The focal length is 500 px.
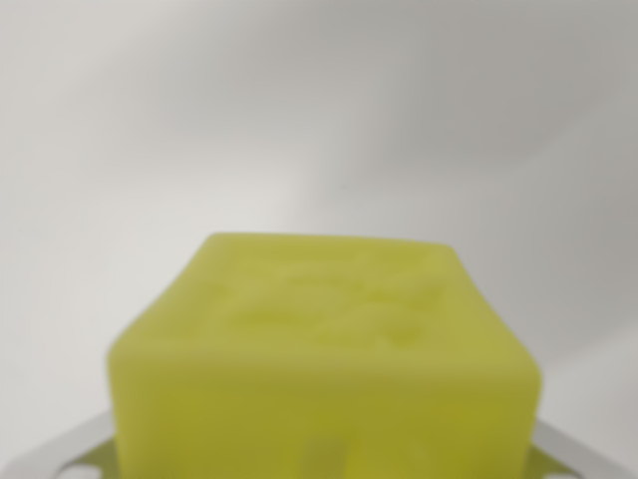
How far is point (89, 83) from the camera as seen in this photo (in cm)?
20.6

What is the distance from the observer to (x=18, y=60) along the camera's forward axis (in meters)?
0.204

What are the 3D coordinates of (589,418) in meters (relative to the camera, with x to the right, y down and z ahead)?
(0.130, 0.088, 0.251)

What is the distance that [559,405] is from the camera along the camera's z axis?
0.819 feet

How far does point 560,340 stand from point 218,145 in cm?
18.0

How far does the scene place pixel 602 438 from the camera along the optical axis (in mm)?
255

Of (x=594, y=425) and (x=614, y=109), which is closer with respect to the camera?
(x=614, y=109)

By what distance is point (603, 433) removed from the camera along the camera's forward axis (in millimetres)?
254

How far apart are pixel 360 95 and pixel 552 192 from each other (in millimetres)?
93

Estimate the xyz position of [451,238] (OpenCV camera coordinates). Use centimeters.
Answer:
(5.5, -0.1, 22.5)

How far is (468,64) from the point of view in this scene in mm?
203

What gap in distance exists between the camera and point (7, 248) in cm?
22.8

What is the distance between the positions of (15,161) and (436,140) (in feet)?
0.586

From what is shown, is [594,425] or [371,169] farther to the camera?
[594,425]

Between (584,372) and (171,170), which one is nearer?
(171,170)

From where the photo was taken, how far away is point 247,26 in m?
0.199

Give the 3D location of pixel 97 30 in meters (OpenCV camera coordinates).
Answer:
(-0.090, -0.083, 0.201)

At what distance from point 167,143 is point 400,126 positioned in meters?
0.098

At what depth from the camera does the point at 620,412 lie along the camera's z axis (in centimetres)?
25.0

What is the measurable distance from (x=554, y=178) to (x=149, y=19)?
17.8 centimetres

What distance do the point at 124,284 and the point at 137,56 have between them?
10.0 cm
